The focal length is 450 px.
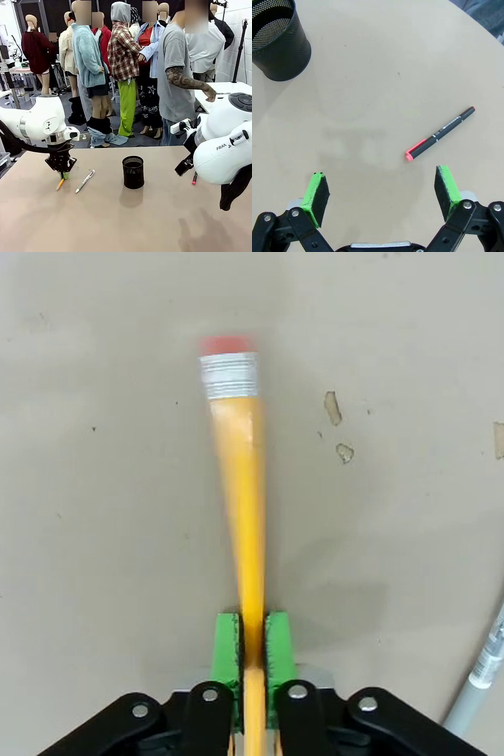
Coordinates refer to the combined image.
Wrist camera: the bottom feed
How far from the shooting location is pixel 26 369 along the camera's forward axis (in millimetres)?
123

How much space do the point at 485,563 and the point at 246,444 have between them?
97 millimetres

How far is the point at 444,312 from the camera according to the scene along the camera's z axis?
119mm

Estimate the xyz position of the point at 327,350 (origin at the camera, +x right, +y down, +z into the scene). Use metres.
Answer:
(0.022, -0.044, 0.123)

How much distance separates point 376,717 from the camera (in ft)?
0.305

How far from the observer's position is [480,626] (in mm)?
161

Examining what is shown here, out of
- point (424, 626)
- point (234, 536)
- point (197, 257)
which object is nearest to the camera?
point (197, 257)

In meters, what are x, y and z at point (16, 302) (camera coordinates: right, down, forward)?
(-0.070, -0.062, 0.115)

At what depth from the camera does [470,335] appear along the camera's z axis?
12.1cm

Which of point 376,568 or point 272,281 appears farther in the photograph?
point 376,568

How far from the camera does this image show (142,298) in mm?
117

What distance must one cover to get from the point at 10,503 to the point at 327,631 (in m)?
0.121

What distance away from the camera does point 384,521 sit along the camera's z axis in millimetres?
143

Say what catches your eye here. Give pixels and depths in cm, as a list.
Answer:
- yellow-orange pencil [241, 503]: 13.2 cm

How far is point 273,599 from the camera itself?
153 mm

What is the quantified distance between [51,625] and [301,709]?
0.350 ft

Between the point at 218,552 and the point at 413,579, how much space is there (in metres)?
0.069

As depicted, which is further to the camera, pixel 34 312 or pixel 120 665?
pixel 120 665
